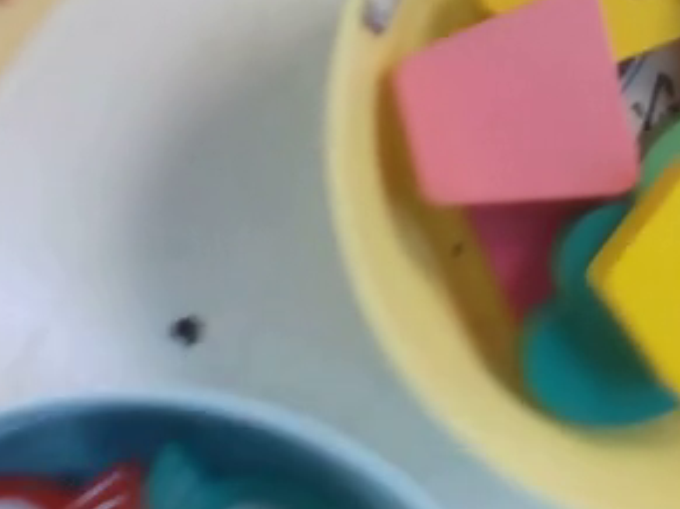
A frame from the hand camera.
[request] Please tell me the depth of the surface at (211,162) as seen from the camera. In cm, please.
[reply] 24.5
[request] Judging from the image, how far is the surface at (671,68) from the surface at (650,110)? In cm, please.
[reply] 0.8
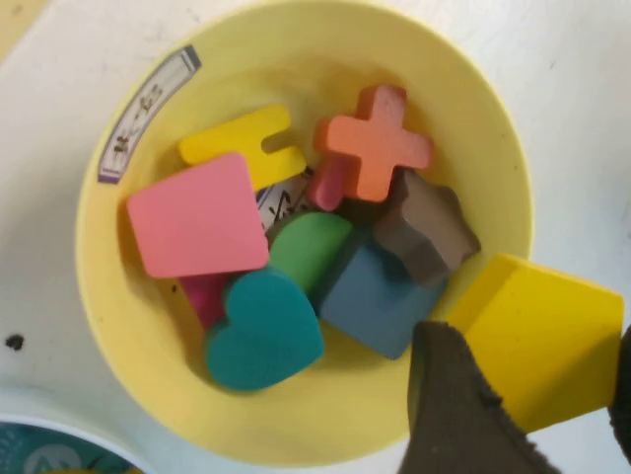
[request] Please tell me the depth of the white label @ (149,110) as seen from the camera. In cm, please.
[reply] 14.9
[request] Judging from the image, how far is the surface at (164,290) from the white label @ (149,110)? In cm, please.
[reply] 5.5
